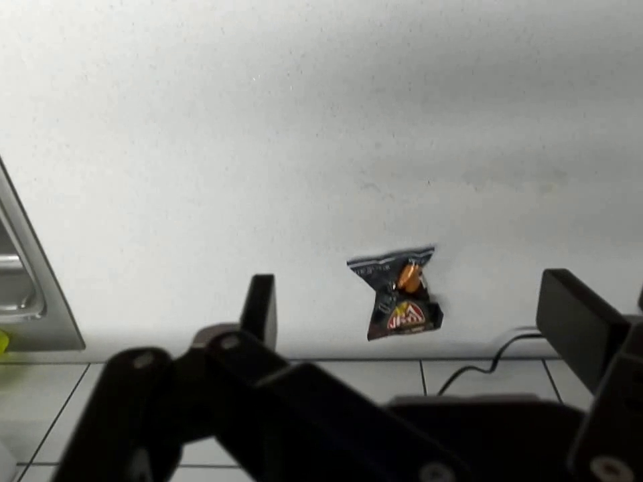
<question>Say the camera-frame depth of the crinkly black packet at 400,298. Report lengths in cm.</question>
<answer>approximately 74.6 cm</answer>
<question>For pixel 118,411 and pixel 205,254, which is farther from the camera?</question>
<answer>pixel 205,254</answer>
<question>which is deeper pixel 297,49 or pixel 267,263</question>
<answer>pixel 267,263</answer>
